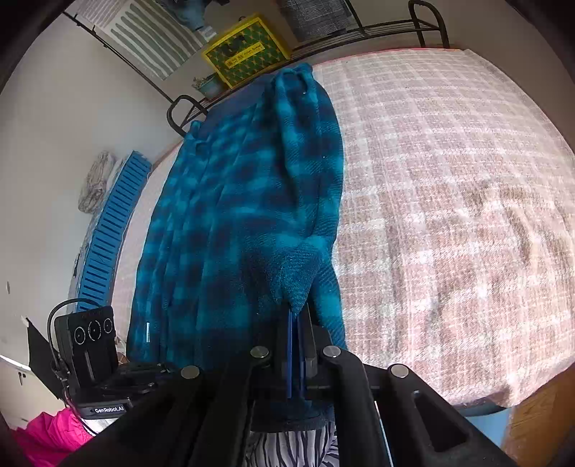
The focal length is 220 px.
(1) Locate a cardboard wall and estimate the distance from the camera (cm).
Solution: I can't tell, because I don't see any cardboard wall.
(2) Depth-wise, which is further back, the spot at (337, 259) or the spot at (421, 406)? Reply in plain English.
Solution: Seen from the camera, of the spot at (337, 259) and the spot at (421, 406) the further one is the spot at (337, 259).
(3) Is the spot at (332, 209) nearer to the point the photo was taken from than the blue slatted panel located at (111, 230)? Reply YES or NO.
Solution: YES
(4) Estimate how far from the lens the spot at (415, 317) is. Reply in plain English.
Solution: In this image, the depth of the spot at (415, 317) is roughly 14.6 centimeters.
